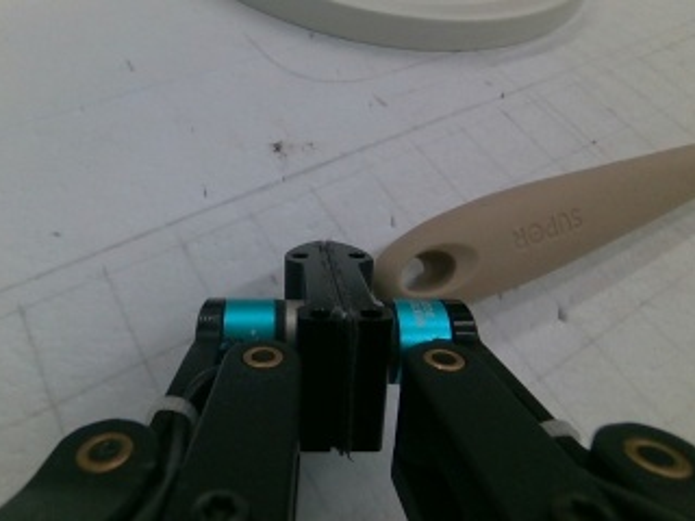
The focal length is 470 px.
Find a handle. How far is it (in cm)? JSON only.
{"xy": [507, 237], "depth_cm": 11.0}
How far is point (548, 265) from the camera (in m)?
0.12
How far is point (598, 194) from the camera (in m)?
0.12
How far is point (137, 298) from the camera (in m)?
0.11
